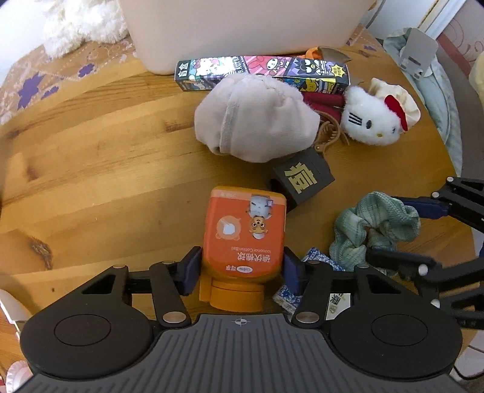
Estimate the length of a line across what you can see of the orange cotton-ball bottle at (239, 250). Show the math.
Physical size ≈ 4.8 cm
Opposite edges: (202, 247), (283, 254)
Size in the image = √((283 − 202)² + (254 − 247)²) = 81 px
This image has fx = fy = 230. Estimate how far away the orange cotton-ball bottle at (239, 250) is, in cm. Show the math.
Distance = focal length × physical size ÷ size in the image = 230 × 4.8 ÷ 81 = 13.6 cm
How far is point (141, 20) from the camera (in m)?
0.137
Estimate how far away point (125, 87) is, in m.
0.221
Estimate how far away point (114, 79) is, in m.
0.223
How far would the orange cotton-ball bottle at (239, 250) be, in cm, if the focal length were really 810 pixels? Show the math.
Distance = focal length × physical size ÷ size in the image = 810 × 4.8 ÷ 81 = 48.0 cm
